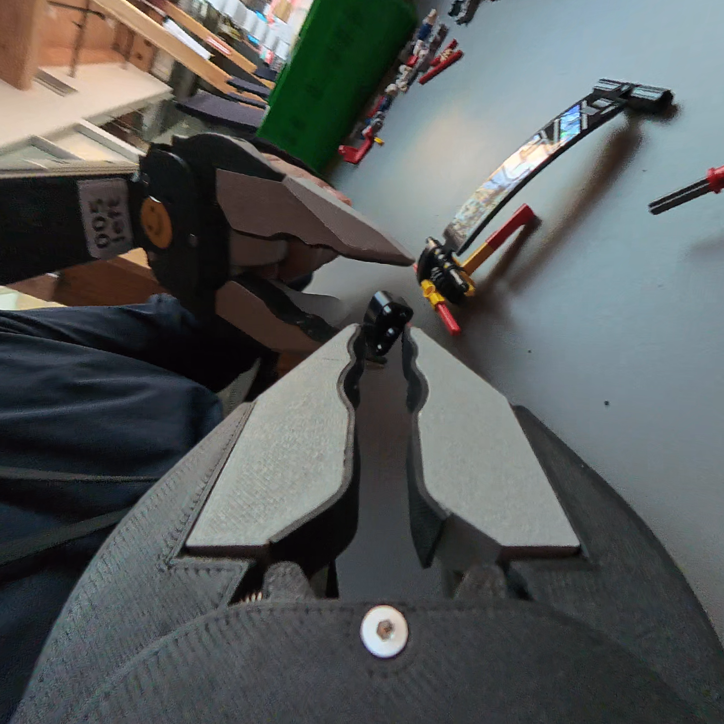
I need the actual distance from the green bin at <336, 50> to the shiny sticker at <531, 160>, not the on-screen one. 43.6 centimetres
Where along the depth axis is the shiny sticker at <531, 160>, counting from the camera? 15.9 centimetres
Out of the green bin at <336, 50> and the spot at <67, 20>, which is closer in? the green bin at <336, 50>
The spot at <228, 32> is less than 400 centimetres from camera, true? (yes/no) no
The spot at <350, 648> — depth? 4.8 centimetres
Is the spot at <90, 236> nearer the camera than the spot at <586, 546>, or is it the reverse? the spot at <586, 546>
How far away does the spot at <352, 306> sit from the point where this was shot? 32.2 centimetres
Is the spot at <51, 549> out past 10 centimetres from the camera? (yes/no) yes
